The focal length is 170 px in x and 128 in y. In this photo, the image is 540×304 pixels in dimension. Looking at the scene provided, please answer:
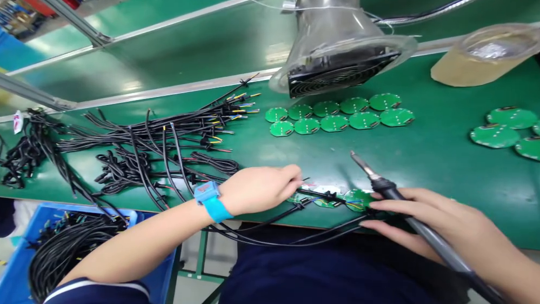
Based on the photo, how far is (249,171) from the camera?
211 millimetres

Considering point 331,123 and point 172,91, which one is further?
point 172,91

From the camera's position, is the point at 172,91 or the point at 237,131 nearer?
the point at 237,131

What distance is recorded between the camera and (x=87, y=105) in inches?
20.00

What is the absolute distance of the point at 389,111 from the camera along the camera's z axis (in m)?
0.327

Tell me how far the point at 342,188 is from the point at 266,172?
0.452 ft

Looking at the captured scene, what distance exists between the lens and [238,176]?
0.682 feet

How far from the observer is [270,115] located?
358 millimetres

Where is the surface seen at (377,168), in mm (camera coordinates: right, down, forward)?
(160, 35, 289)

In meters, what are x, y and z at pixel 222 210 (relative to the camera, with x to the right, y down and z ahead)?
(-0.050, 0.081, 0.168)

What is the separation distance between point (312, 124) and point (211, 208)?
25.9 centimetres

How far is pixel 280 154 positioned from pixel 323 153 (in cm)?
7.2

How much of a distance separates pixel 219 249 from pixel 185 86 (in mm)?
1120

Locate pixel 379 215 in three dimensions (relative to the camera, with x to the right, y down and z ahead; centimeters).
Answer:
(13.9, 10.9, 23.9)

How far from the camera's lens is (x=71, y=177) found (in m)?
0.361

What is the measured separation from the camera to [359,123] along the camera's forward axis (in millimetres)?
323

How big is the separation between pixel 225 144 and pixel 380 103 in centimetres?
28.8

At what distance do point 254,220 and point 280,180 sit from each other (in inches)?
5.13

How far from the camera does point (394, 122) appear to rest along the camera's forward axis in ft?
1.038

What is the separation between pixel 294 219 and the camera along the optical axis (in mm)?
264
